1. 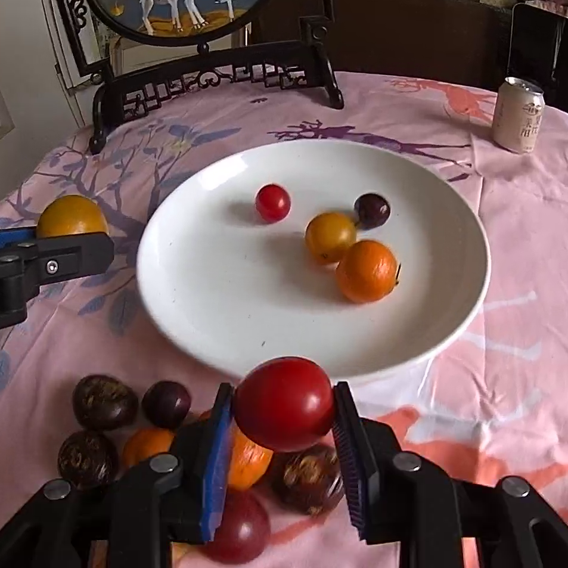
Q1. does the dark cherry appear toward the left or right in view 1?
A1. left

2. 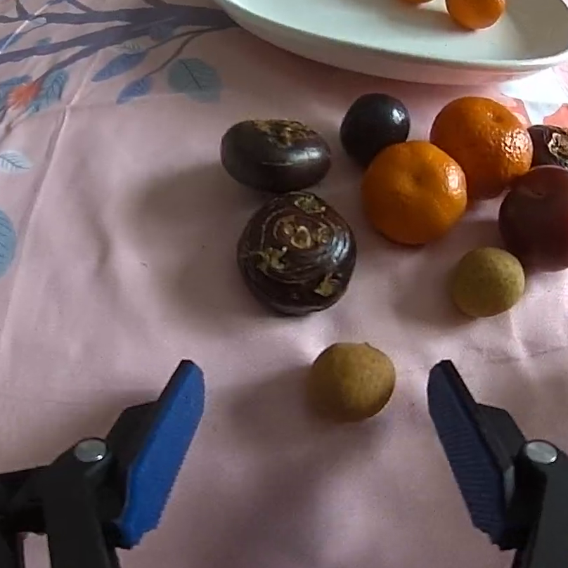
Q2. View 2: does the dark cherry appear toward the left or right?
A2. right

